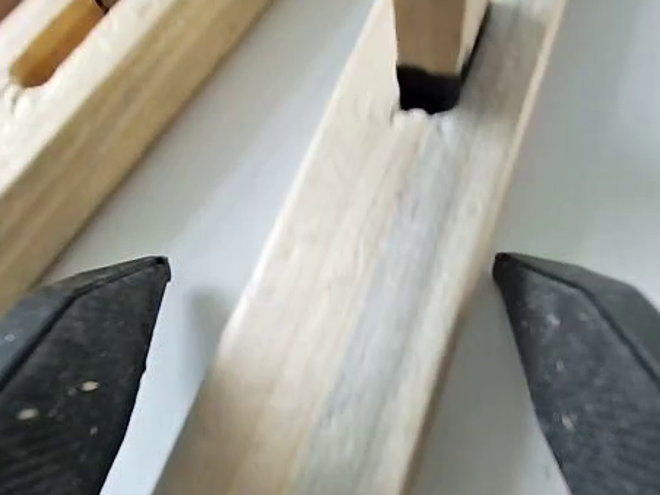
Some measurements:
Need depth of the spot at pixel x=219, y=240 from the camera. Report lengths in cm.
The spot at pixel x=219, y=240 sits about 11.2 cm away.

How far does the camera sit from the spot at pixel x=646, y=330, in cm?
Approximately 6.0 cm.

the camera and the spot at pixel x=82, y=241 less than 20 cm apart? Answer yes or no.
yes

How far do you reckon the spot at pixel x=383, y=154 is from the spot at pixel x=82, y=241, in cm?
I'd say 8.1 cm.

What's the z-distance of the spot at pixel x=270, y=117 from the camera, in cm?
About 12.0 cm.

What's the distance from my viewpoint to the spot at pixel x=383, y=154, in cm?
8.6 cm or so.

Could you tell me how far apart the spot at pixel x=292, y=396 and the spot at pixel x=646, y=330 really are, in cm?
Roughly 5.4 cm.

Along the viewing direction, how far away is the spot at pixel x=302, y=383, in cm?
Its depth is about 7.7 cm.

